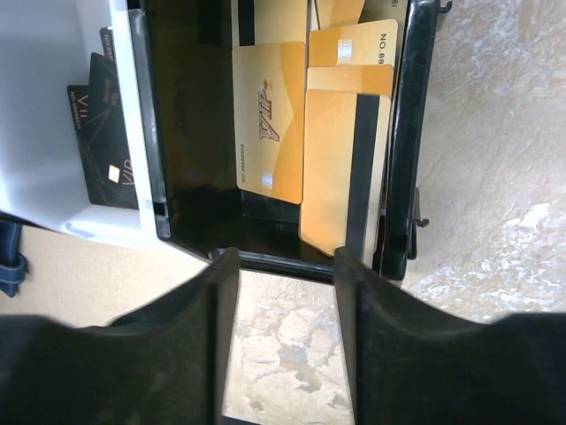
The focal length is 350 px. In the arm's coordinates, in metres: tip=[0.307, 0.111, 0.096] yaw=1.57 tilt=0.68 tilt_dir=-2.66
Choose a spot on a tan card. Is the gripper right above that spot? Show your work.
Tan card: at (268, 70)
Going straight down, the gripper lands at: (316, 222)
Offset right in the image ≈ -0.032 m
Offset up in the image ≈ 0.080 m
Image right, in the arm's axes = (cos(yaw), sin(yaw)) = (cos(1.57), sin(1.57)) = (0.001, 1.000)
Image up, in the arm's axes = (-sin(yaw), cos(yaw)) = (-1.000, 0.001)
Move = offset right · image right + offset up · image up = -0.032 · (0.001, 1.000) + 0.080 · (-1.000, 0.001) = (-0.080, -0.032) m
Goal = tip + move = (0.307, 0.111) + (-0.080, -0.032) = (0.227, 0.079) m
Length of the move = √((-0.080)² + (-0.032)²) = 0.086 m
Lined up (within 0.02 m)? 0.086 ≥ 0.02, so no
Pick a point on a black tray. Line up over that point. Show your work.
Black tray: at (181, 39)
Going straight down, the gripper lands at: (316, 222)
Offset right in the image ≈ -0.059 m
Offset up in the image ≈ 0.091 m
Image right, in the arm's axes = (cos(yaw), sin(yaw)) = (cos(1.57), sin(1.57)) = (0.001, 1.000)
Image up, in the arm's axes = (-sin(yaw), cos(yaw)) = (-1.000, 0.001)
Move = offset right · image right + offset up · image up = -0.059 · (0.001, 1.000) + 0.091 · (-1.000, 0.001) = (-0.091, -0.059) m
Goal = tip + move = (0.307, 0.111) + (-0.091, -0.059) = (0.216, 0.052) m
Length of the move = √((-0.091)² + (-0.059)²) = 0.108 m
Lined up to begin with (within 0.02 m)? 0.108 ≥ 0.02, so no
